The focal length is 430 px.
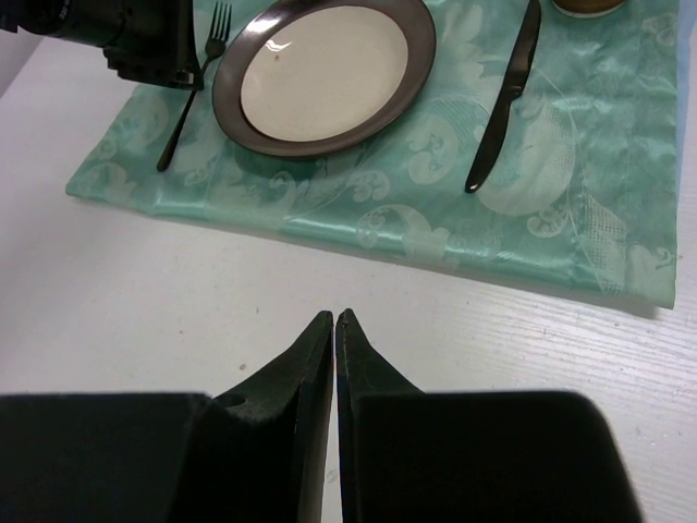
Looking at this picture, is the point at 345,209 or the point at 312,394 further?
the point at 345,209

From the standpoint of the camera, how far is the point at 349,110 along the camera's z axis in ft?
1.305

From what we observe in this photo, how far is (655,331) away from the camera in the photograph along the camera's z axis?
0.897 feet

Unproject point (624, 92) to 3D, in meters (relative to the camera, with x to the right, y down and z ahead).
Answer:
(0.216, -0.136, 0.336)

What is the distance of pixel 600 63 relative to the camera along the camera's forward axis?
351mm

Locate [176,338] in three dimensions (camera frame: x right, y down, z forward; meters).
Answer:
(-0.150, 0.063, 0.370)

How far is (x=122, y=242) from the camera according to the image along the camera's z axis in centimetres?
42.9

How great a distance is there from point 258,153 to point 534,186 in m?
0.233

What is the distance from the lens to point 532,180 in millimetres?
328

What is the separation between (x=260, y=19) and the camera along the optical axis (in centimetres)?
45.3

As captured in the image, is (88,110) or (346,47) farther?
(88,110)

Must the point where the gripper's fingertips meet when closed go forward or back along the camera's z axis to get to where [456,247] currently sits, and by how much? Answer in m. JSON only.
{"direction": "forward", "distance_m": 0.166}

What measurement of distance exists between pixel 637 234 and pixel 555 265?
0.185 ft

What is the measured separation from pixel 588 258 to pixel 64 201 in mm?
520

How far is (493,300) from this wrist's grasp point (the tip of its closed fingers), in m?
0.192

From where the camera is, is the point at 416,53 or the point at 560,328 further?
the point at 416,53

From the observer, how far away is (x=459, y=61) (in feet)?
1.289

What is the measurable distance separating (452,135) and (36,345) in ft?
1.427

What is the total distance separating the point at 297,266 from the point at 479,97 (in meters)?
0.215

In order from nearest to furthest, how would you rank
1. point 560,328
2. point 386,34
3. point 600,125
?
point 560,328 < point 600,125 < point 386,34

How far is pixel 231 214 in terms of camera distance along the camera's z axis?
39.1 centimetres

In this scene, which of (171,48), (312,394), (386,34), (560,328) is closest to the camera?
(312,394)

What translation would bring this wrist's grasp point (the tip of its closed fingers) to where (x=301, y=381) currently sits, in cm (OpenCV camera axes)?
(-0.5, 0.4, -6.4)

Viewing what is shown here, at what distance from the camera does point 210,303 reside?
37.4 cm

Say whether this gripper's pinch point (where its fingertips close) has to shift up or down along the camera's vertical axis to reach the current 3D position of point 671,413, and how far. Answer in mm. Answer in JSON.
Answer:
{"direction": "down", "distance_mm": 70}

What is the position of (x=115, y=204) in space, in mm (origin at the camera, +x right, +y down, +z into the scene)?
(-245, -63, 445)

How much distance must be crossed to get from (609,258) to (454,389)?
13.4 centimetres
